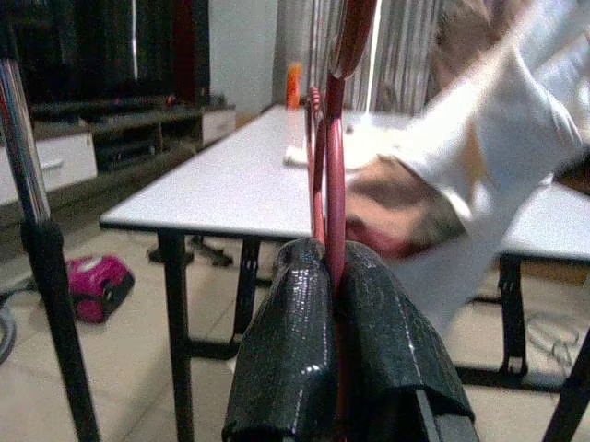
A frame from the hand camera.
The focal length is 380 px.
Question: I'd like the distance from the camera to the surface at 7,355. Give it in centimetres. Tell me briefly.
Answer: The surface at 7,355 lies at roughly 103.3 centimetres from the camera.

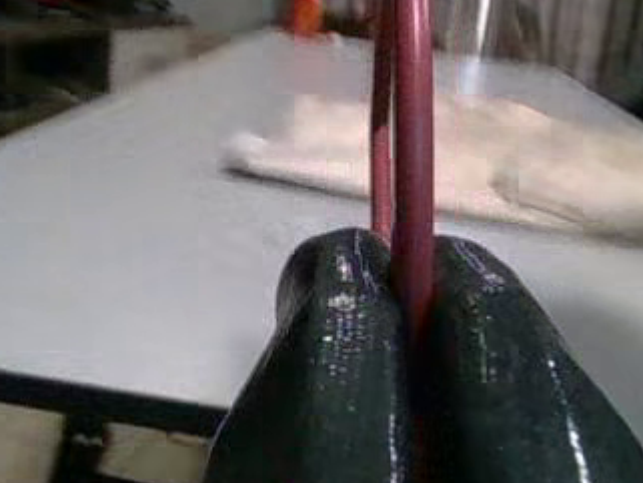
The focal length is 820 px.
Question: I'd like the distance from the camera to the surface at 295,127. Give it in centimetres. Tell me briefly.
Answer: The surface at 295,127 lies at roughly 71.6 centimetres from the camera.

